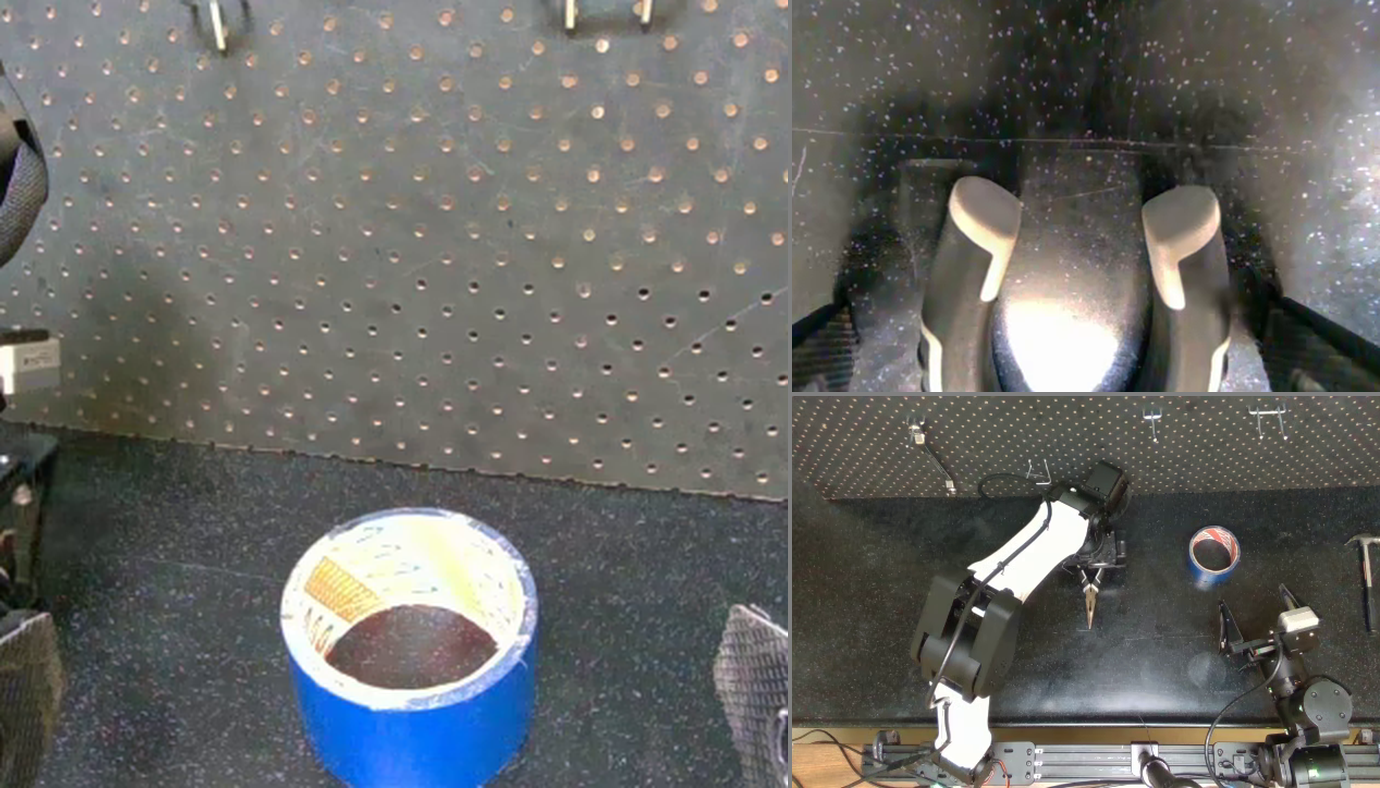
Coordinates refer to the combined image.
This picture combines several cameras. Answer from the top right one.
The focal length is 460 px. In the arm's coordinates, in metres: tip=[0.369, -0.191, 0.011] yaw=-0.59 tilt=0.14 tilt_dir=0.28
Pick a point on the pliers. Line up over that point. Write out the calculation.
Pliers: pixel (981, 253)
Spot straight below the gripper: (1047, 330)
Gap right in the image ≈ -0.011 m
Gap up in the image ≈ 0.027 m
Image right, in the arm's axes = (cos(yaw), sin(yaw)) = (cos(-0.59), sin(-0.59)) = (0.831, -0.556)
Image up, in the arm's axes = (-sin(yaw), cos(yaw)) = (0.556, 0.831)
Move = gap right × image right + gap up × image up = -0.011 × (0.831, -0.556) + 0.027 × (0.556, 0.831) = (0.006, 0.029) m
Goal = tip + move = (0.369, -0.191) + (0.006, 0.029) = (0.375, -0.162) m
Length of the move = √(0.006² + 0.029²) = 0.030 m
Lined up already (within 0.02 m)? 0.030 ≥ 0.02, so no
